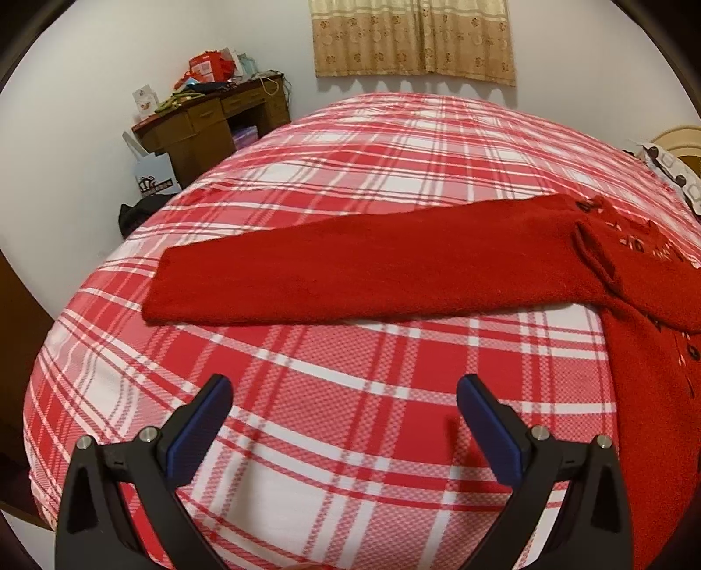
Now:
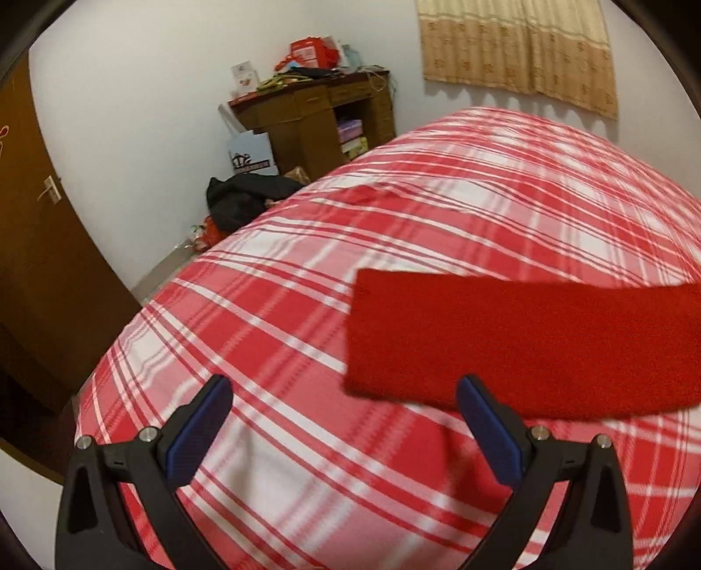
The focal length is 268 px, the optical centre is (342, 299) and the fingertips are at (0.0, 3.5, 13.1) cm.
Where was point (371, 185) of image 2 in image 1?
[202, 187]
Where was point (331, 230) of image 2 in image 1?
[168, 228]
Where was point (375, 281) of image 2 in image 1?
[173, 253]
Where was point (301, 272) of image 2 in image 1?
[142, 261]
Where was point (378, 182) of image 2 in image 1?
[208, 183]
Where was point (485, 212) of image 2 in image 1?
[286, 184]
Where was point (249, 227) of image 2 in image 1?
[124, 240]
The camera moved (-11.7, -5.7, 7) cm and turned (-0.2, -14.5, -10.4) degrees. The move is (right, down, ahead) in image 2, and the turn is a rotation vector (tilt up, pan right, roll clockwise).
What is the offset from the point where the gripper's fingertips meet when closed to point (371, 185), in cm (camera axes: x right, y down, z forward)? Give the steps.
In image 1: (202, 187)
Lens distortion: too large to triangulate
Depth ≈ 29.9 cm
Right of the camera ≈ 3.4 cm
Down from the camera ≈ -13.5 cm
Offset = (right, down, depth) - fingertips = (3.4, -13.5, 29.9) - (0.0, 3.5, 13.1) = (3.4, -17.0, 16.8) cm
Would the fingertips close on that exact spot? no
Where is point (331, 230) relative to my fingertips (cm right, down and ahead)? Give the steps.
In image 1: (168, 228)
Lens distortion: too large to triangulate
Depth ≈ 25.8 cm
Right of the camera = (x - centre x) · depth / focal length = (331 - 342) · 25.8 / 268 = -1.1 cm
Down from the camera = (y - centre y) · depth / focal length = (230 - 299) · 25.8 / 268 = -6.6 cm
Offset = (right, down, depth) - fingertips = (-1.1, -6.6, 25.8) - (0.0, 3.5, 13.1) = (-1.1, -10.1, 12.7) cm
Would the fingertips close on that exact spot? no
